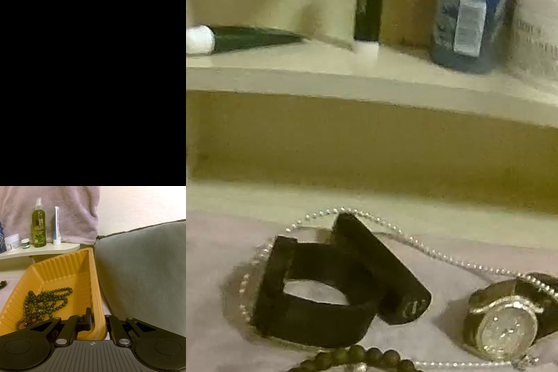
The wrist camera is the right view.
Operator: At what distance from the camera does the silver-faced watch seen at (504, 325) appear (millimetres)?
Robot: 221
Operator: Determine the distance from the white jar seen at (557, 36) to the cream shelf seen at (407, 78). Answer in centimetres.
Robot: 9.3
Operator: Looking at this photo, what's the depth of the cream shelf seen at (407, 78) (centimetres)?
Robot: 26.5
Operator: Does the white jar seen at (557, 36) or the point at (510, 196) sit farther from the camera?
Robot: point at (510, 196)
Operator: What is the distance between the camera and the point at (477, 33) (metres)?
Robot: 0.277
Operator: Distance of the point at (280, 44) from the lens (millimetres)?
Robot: 292
